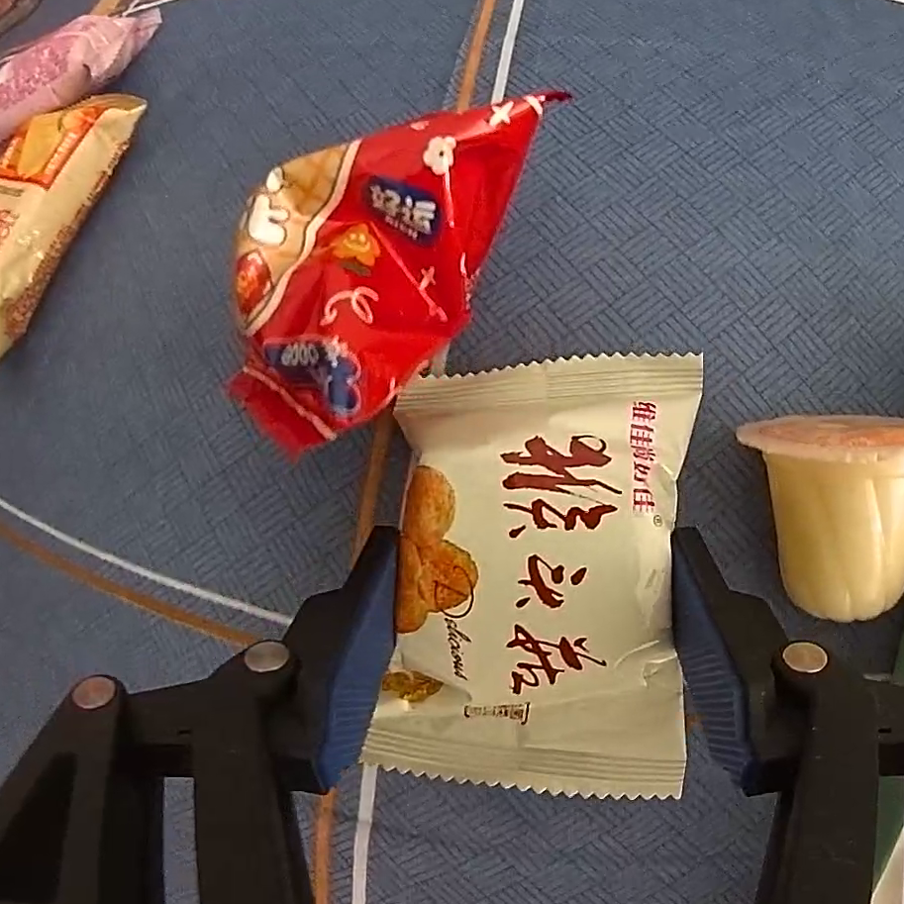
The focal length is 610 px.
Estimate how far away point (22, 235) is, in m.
0.135
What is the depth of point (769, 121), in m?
0.150
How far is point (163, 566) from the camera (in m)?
0.129
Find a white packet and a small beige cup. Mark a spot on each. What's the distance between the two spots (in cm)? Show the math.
White packet: at (536, 671), depth ≈ 9.9 cm
Small beige cup: at (854, 484), depth ≈ 9.3 cm
Difference in the image plane ≈ 6.4 cm
Depth difference = 9.9 − 9.3 = 0.6 cm
Total distance = √(difference in the image plane² + depth difference²) = √(6.4² + 0.6²) = 6.4 cm
